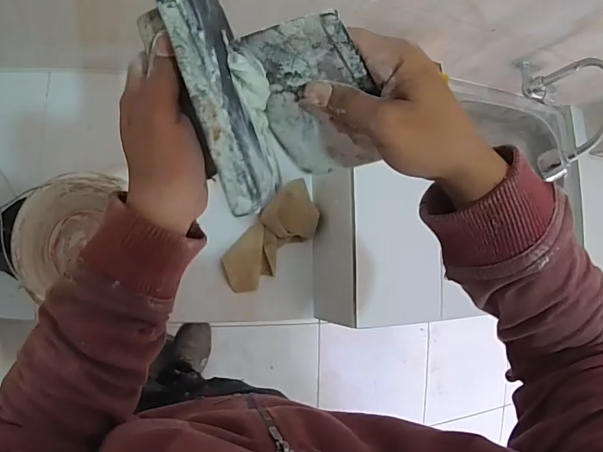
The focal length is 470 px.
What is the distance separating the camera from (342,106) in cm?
26.1

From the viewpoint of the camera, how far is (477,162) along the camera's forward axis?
0.255 m

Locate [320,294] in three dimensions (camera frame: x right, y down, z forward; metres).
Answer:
(0.040, 0.138, 0.950)

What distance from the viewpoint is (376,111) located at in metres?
0.243

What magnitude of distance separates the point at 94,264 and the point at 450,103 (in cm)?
22.2

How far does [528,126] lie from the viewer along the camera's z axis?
1109mm

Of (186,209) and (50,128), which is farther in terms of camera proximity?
(50,128)

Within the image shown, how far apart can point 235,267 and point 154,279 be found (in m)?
0.651

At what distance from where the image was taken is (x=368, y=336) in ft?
5.961

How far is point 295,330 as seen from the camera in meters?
1.682

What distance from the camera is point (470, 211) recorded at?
26.9cm

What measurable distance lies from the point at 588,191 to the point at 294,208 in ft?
2.620

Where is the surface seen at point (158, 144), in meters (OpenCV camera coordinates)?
(-0.078, -0.045, 0.246)

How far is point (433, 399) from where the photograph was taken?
1.967 m

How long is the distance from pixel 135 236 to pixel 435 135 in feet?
0.579

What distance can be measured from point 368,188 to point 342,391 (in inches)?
48.15

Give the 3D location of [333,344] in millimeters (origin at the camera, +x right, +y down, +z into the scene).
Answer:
(129, 456, 1776)

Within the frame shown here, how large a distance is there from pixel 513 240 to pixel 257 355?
149.8cm

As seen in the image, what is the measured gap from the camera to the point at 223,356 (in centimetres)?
162.3
